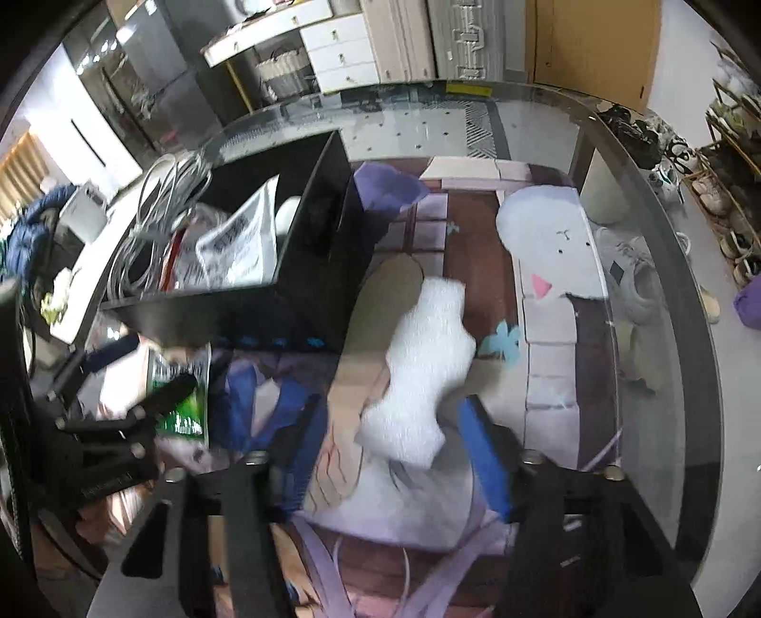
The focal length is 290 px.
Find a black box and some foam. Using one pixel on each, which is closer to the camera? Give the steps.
Black box: pixel (302, 312), depth ≈ 12.0 cm
Foam: pixel (429, 355), depth ≈ 15.2 cm
Compare the depths: 12.0 < 15.2
Answer: black box
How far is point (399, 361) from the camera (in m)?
0.153
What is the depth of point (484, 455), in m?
0.085
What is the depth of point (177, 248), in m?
0.160
